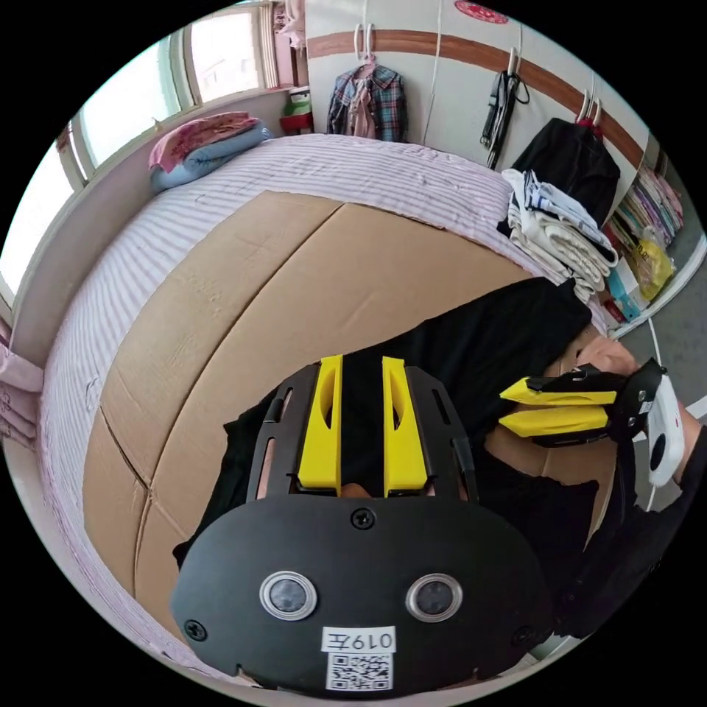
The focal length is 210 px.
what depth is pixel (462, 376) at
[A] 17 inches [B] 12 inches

B

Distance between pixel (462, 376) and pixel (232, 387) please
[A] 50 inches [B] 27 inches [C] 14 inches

C

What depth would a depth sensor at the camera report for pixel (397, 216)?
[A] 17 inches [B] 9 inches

A

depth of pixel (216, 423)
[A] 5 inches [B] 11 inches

B

